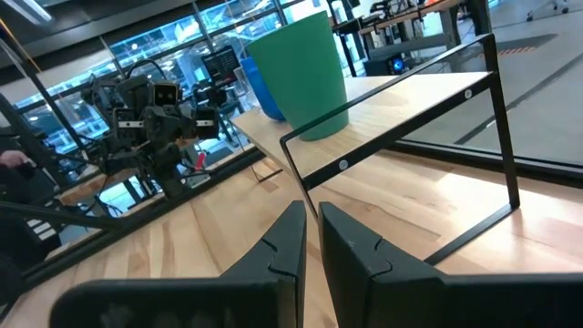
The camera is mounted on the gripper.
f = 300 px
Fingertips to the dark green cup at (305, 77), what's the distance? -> 0.17 m in a straight line.
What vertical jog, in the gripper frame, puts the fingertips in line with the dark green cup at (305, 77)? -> Move the gripper 0.04 m up.
